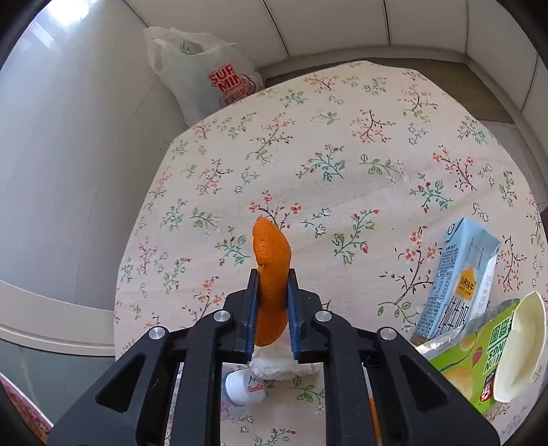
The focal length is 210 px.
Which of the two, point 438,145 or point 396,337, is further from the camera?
point 438,145

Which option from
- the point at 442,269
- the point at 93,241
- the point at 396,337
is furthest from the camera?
the point at 93,241

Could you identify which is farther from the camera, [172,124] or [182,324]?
[172,124]

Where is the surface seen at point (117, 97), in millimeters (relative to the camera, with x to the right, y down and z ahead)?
(-428, -343, 378)

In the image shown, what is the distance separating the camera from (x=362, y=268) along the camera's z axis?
0.16m

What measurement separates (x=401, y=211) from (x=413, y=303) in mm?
81

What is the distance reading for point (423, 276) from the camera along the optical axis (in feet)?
0.46

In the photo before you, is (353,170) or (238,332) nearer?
(238,332)

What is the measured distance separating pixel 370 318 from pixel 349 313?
0.02 metres

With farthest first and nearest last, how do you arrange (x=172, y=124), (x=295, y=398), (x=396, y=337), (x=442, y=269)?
(x=172, y=124)
(x=295, y=398)
(x=442, y=269)
(x=396, y=337)

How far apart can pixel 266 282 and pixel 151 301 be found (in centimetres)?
21.6

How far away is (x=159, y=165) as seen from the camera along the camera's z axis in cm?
54.8

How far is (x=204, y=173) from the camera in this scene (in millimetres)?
272

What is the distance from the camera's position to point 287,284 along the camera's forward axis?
0.10m

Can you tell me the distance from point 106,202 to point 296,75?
789 mm

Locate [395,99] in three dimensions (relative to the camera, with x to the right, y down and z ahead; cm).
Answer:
(15.8, -16.2, 20.6)

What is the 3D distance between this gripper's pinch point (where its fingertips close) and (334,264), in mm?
66

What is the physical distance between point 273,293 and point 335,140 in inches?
7.20

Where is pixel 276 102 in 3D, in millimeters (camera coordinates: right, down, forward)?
(4, -176, 273)

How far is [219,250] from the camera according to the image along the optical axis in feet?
0.72

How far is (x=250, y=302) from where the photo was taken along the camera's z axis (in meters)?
0.09

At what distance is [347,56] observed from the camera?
0.61 m

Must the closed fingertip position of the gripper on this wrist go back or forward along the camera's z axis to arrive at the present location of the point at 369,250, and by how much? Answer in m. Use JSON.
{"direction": "forward", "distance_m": 0.035}

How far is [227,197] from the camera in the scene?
239 millimetres

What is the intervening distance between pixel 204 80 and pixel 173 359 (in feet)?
2.26

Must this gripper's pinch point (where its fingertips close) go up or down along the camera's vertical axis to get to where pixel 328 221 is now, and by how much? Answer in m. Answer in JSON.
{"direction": "up", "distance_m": 0.038}

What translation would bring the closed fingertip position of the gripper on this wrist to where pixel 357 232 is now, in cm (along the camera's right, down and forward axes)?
(7.1, -2.9, 4.4)
